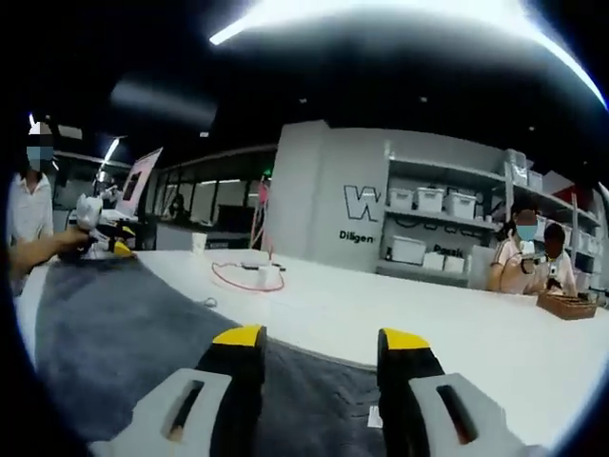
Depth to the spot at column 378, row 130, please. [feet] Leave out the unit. 8.4
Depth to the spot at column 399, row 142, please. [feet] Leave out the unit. 8.0
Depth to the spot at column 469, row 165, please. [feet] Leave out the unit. 6.7
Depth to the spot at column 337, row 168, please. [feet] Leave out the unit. 9.0
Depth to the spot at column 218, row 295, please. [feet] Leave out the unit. 1.2
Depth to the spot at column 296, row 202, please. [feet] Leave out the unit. 9.0
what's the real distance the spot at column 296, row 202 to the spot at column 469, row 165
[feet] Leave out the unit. 8.3
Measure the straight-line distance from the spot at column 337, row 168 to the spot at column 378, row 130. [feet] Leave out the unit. 2.8
